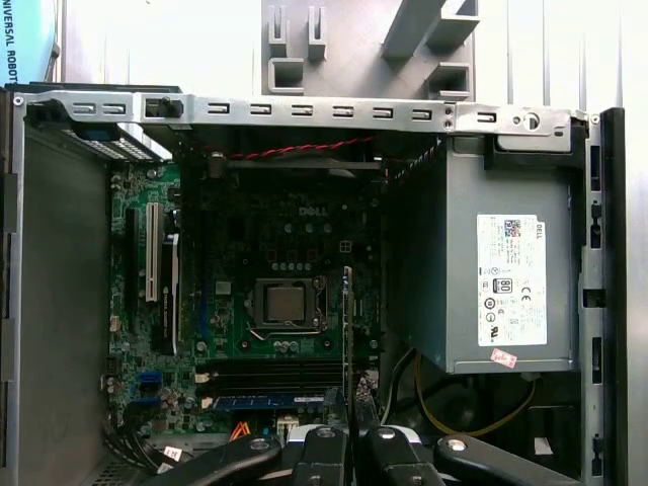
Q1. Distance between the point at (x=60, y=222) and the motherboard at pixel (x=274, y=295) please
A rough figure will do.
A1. 18 centimeters.

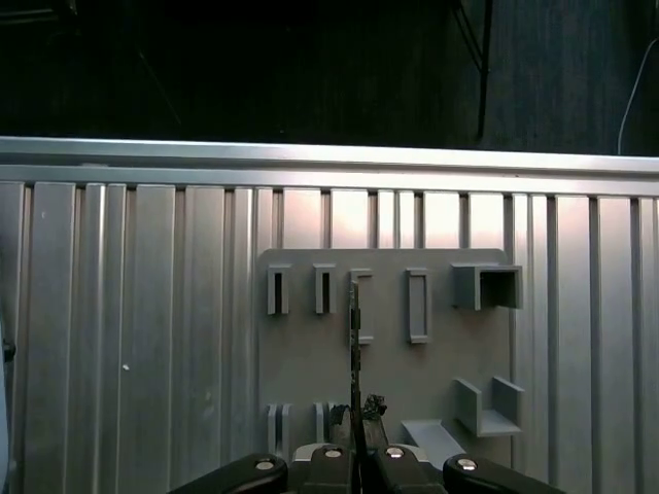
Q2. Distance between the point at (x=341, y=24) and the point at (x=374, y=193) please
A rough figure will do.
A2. 106 centimeters.

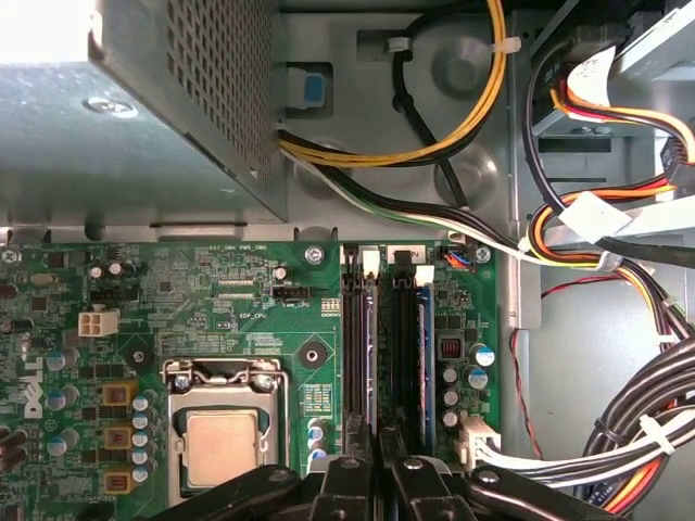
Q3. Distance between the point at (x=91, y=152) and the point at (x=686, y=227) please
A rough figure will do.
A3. 13 centimeters.

